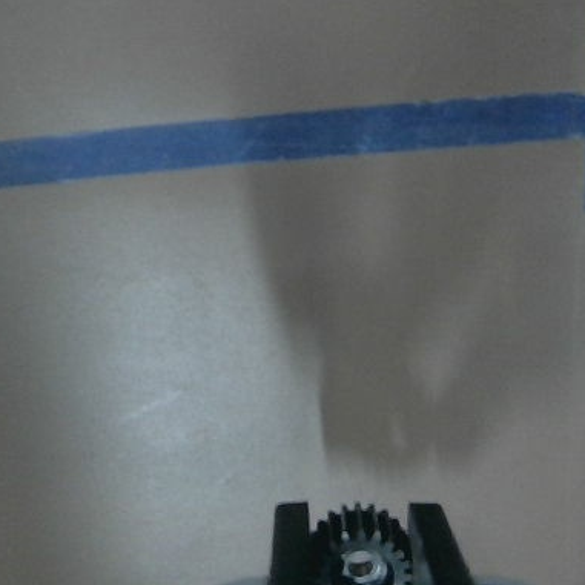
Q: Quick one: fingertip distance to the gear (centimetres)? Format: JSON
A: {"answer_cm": 0.9}
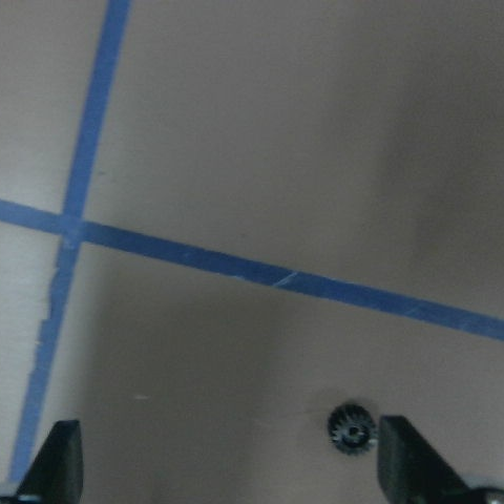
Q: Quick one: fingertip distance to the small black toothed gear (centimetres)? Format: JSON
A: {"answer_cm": 10.6}
